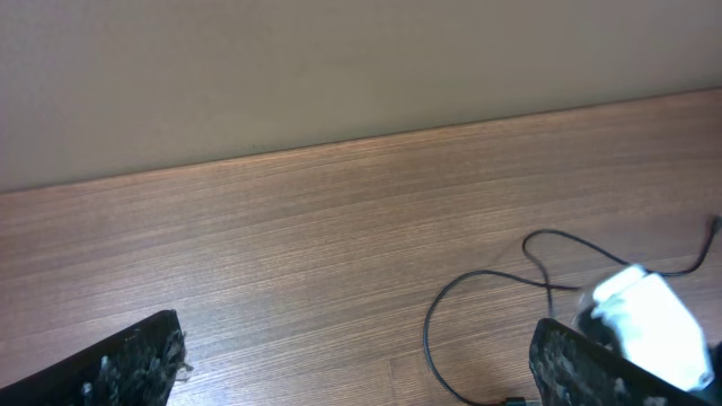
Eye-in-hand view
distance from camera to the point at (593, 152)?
0.494m.
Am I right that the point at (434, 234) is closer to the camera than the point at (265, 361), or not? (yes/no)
No.
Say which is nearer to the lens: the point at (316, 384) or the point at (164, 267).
The point at (316, 384).
